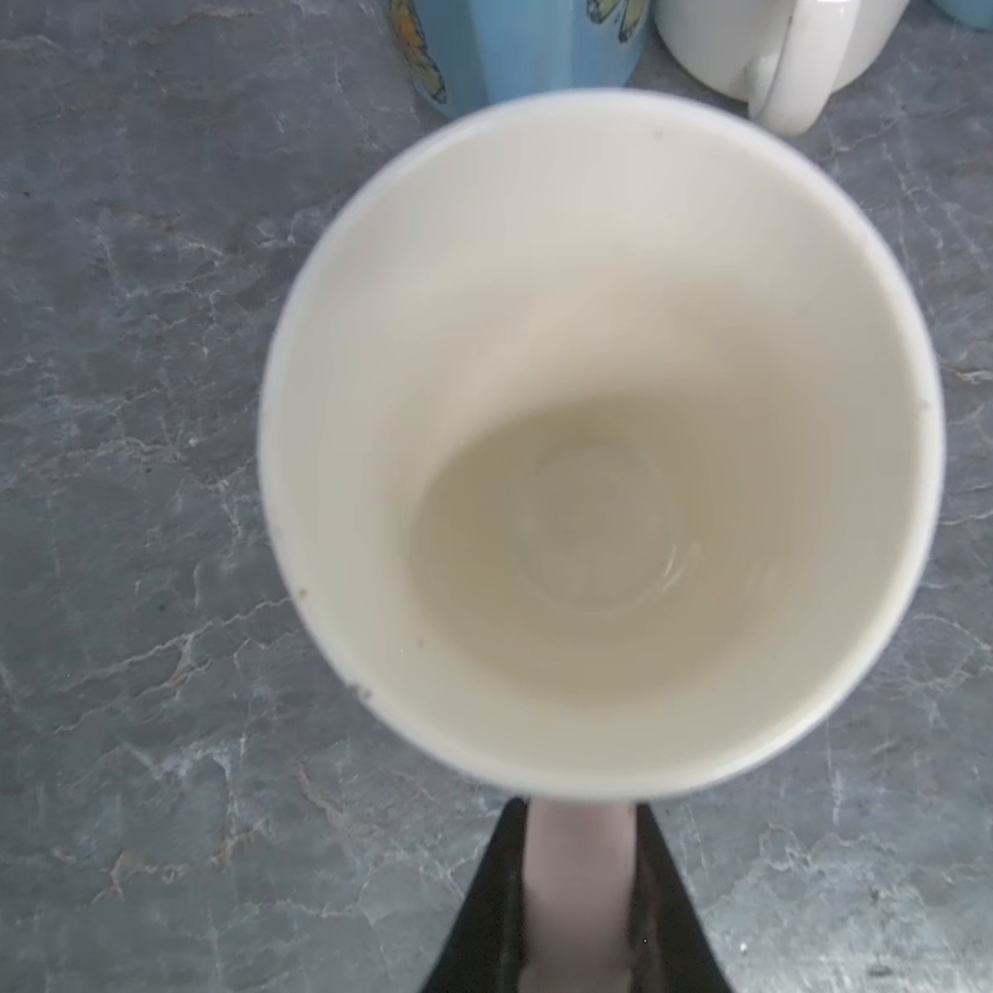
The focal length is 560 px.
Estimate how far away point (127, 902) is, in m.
0.15
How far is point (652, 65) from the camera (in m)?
0.19
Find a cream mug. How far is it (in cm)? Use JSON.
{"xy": [812, 35], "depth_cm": 12.9}
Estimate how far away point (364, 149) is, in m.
0.19
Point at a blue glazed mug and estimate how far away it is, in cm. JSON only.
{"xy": [486, 53], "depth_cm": 15.0}
